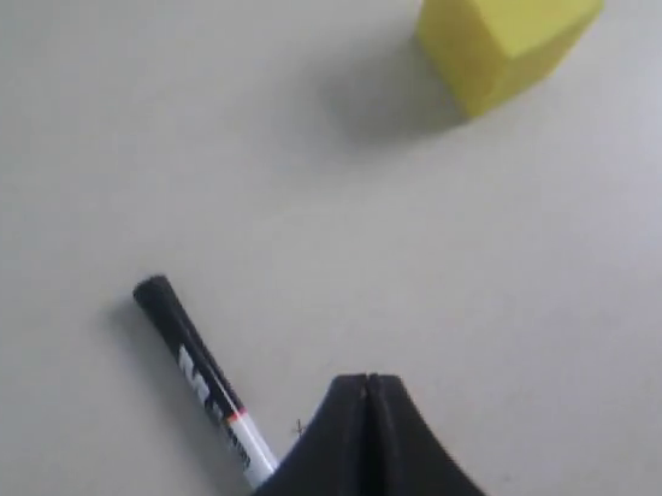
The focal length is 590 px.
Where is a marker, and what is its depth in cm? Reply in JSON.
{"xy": [206, 379], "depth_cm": 27.1}
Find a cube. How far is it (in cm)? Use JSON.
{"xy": [503, 41], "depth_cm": 27.1}
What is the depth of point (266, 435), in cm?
28.0
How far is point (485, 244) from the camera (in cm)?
31.4
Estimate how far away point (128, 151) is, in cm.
30.0
